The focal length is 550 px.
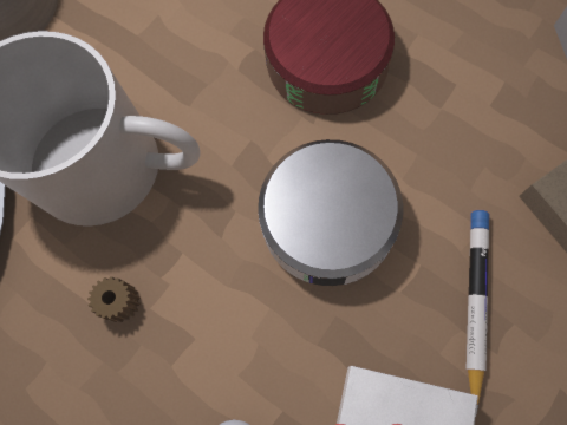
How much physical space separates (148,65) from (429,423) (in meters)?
0.292

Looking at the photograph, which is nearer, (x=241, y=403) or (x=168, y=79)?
(x=241, y=403)

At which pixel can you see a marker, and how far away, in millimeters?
(477,301), 322 millimeters

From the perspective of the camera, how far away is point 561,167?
1.087ft

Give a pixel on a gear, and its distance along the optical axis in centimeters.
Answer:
(108, 294), 33.1 centimeters

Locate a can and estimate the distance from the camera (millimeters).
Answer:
(330, 211), 318 millimeters

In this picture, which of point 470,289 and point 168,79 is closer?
point 470,289

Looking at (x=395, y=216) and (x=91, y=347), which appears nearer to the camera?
(x=395, y=216)

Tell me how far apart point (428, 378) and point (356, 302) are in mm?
61

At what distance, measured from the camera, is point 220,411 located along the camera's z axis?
323 mm

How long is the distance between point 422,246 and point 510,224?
0.059 meters

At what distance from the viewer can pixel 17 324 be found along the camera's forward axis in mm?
343

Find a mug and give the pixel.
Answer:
(52, 119)

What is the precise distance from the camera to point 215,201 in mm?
360

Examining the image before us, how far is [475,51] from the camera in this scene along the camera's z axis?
1.260 ft

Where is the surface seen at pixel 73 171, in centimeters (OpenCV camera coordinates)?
(-10.5, -2.1, 28.6)

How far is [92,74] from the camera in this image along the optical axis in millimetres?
333

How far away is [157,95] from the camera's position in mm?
385

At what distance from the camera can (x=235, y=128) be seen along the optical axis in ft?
1.230

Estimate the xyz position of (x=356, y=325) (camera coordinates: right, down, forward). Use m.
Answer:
(0.044, 0.068, 0.333)

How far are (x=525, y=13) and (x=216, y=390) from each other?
33.3 cm
